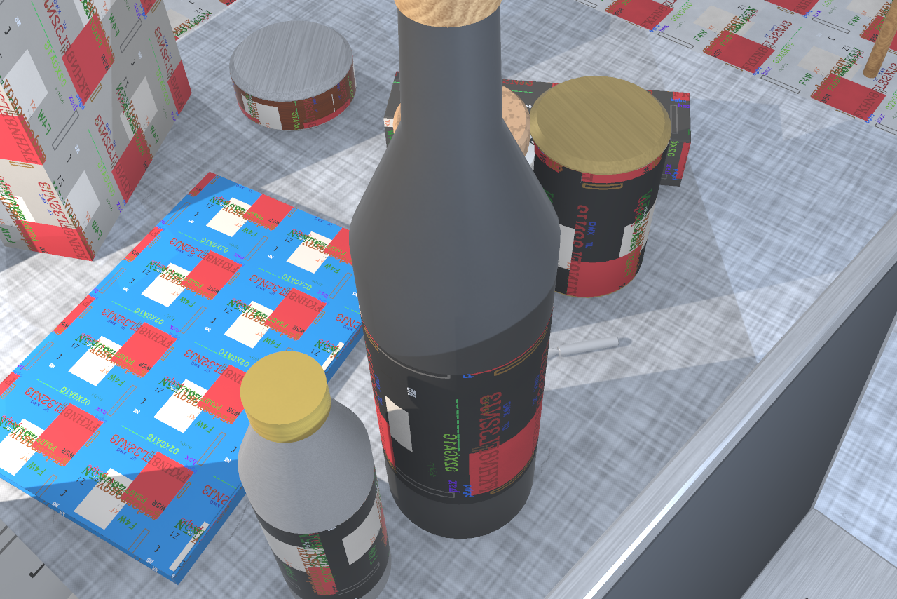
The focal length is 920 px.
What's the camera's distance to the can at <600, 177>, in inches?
18.1 inches
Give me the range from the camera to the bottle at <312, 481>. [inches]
13.2 inches
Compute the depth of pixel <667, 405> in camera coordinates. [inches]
19.6 inches
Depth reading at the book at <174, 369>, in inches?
20.0 inches
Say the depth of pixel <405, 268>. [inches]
12.0 inches
